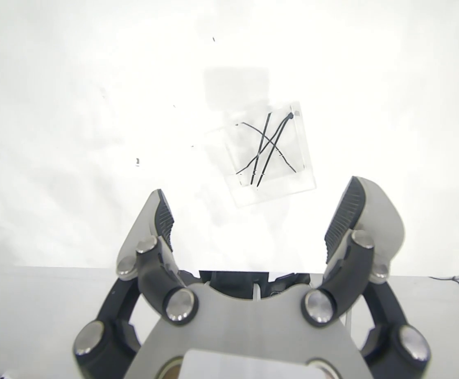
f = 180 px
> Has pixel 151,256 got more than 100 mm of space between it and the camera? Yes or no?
No.
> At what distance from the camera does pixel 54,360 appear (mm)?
2639 mm.
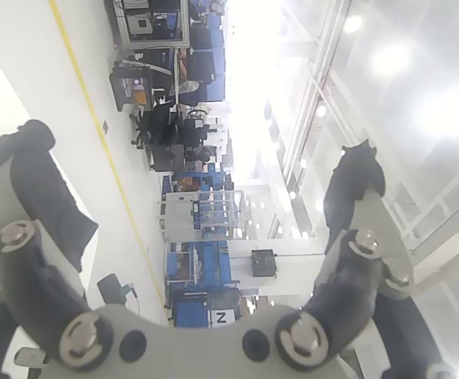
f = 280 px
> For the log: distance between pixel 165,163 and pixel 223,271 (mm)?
2542 mm.
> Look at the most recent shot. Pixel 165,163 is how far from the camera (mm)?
4836 mm.
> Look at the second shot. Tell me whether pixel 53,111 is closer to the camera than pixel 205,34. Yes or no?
Yes.
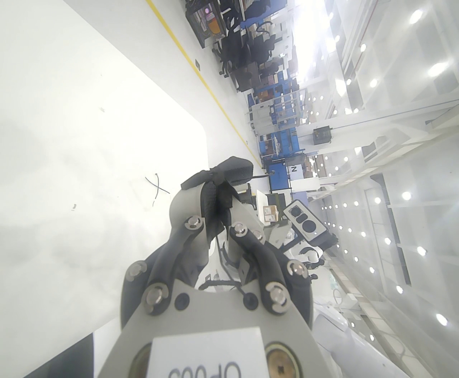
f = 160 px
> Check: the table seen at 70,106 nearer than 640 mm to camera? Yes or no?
Yes.
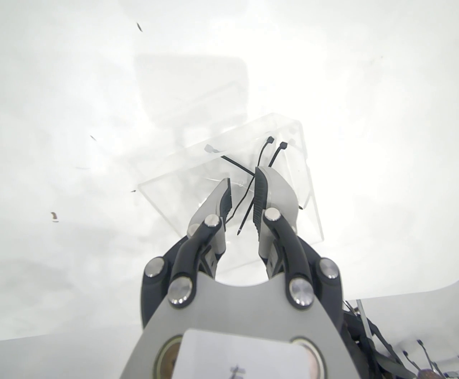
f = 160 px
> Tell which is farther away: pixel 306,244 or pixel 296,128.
Pixel 296,128.
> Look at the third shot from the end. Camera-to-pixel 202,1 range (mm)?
3512 mm.
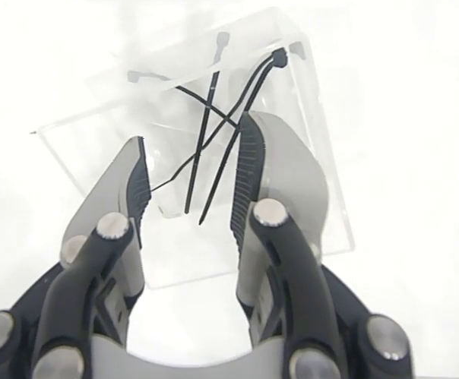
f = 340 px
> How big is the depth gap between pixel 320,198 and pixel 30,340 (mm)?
25 mm.
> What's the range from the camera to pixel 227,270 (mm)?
229 mm.
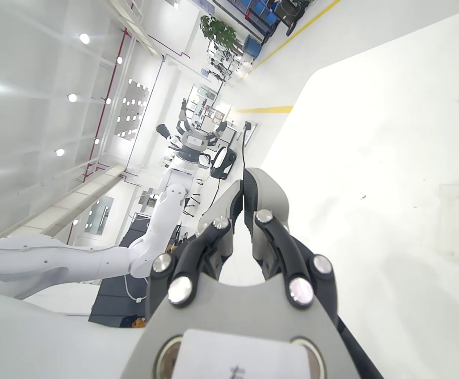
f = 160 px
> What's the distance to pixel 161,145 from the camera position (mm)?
7109 mm.
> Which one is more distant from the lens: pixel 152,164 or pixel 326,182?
Pixel 152,164.
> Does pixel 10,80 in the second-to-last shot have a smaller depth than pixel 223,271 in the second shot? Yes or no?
Yes.
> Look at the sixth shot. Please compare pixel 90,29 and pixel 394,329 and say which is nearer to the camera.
Pixel 394,329.
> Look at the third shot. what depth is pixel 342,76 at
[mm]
4913 mm.
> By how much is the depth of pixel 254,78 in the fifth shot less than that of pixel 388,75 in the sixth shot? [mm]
235 mm.
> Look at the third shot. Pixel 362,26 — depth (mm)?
4259 mm.
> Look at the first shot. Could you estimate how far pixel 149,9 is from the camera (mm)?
164 mm.
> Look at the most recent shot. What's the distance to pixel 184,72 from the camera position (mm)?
6552 mm.
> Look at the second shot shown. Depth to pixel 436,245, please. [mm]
5093 mm.
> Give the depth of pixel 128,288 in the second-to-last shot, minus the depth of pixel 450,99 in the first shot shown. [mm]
-66 mm.
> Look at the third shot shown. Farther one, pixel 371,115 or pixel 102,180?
Pixel 371,115.
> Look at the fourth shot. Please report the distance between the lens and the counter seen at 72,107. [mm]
104 mm.
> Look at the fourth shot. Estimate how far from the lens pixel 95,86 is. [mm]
100 mm.
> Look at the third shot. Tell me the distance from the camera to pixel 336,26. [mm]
4657 mm.
